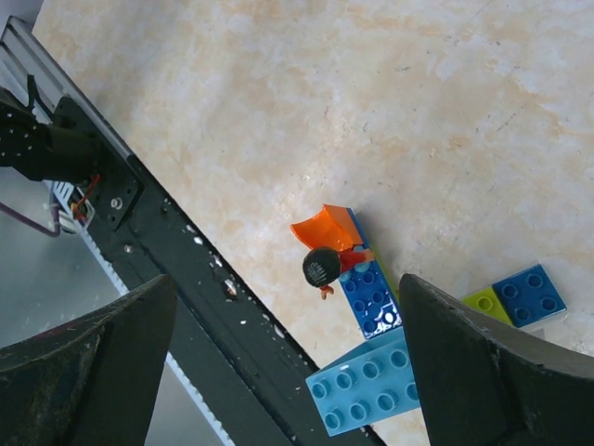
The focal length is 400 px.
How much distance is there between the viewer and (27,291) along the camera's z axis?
561mm

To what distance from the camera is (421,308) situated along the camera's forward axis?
0.122 metres

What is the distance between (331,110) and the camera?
13.35 inches

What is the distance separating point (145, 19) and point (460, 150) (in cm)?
38.3

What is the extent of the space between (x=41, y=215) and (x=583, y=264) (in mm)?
613

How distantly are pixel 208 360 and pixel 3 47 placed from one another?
1.933 ft

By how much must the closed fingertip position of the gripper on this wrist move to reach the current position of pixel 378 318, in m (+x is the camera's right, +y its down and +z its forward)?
(0.063, 0.048, 0.143)

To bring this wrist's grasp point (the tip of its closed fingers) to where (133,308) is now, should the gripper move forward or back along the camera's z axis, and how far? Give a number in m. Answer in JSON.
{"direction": "back", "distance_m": 0.042}

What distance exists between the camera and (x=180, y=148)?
1.396 feet

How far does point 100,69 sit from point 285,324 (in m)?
0.392

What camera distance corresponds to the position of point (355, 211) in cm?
32.7

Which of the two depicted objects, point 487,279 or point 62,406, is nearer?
point 62,406

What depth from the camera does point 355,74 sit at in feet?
1.079

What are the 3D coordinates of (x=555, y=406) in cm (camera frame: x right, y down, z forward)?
(4.0, 2.8, 6.0)

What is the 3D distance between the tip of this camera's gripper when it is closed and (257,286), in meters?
0.229

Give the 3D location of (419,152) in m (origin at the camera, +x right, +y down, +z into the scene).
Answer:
(0.093, -0.053, 0.302)

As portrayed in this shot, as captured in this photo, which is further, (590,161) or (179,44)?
(179,44)

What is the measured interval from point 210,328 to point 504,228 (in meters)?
0.277

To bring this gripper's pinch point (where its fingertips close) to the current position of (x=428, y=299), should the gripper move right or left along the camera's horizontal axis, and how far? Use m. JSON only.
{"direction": "right", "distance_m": 0.042}

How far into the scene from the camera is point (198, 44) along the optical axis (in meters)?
0.416

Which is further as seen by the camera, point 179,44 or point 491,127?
point 179,44

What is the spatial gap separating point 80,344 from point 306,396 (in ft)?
0.958

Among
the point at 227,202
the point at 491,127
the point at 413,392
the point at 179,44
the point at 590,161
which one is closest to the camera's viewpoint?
the point at 413,392

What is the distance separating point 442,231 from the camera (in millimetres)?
293

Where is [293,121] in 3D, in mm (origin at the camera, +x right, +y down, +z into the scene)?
(-3, -90, 358)

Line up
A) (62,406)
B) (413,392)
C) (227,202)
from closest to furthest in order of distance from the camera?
(62,406) → (413,392) → (227,202)

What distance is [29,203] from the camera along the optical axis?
1.859 ft
